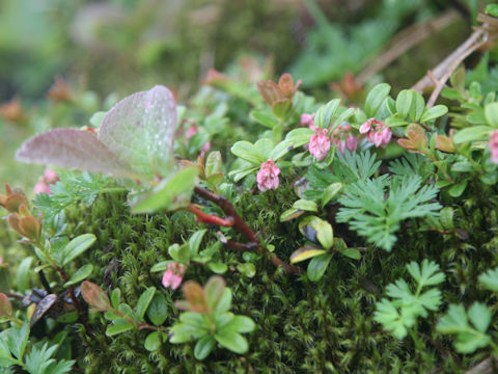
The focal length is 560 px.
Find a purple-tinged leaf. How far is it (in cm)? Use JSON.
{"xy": [72, 152], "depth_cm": 12.5}
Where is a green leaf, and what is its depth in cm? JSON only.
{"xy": [142, 131], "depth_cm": 13.4}
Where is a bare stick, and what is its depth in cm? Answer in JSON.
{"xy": [242, 229], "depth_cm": 14.0}
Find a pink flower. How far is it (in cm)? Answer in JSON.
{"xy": [268, 176], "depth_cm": 14.4}
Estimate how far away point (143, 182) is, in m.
0.130
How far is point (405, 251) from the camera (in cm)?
14.1
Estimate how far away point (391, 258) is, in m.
0.142
